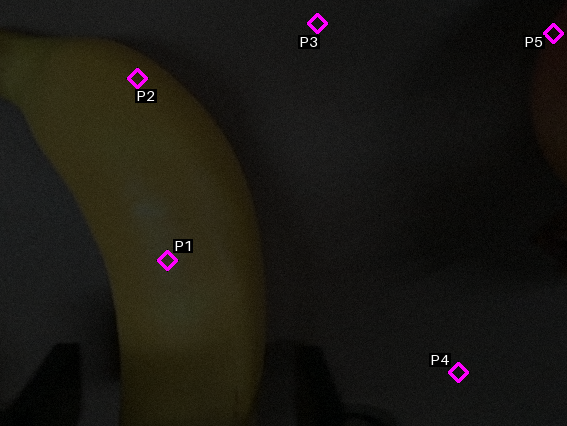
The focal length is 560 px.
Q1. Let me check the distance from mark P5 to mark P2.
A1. 0.087 m

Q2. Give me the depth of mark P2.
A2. 0.124 m

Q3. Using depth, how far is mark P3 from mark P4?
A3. 0.102 m

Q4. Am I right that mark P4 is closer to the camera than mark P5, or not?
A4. no

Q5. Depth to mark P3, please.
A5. 0.145 m

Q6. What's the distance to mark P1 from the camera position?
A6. 0.120 m

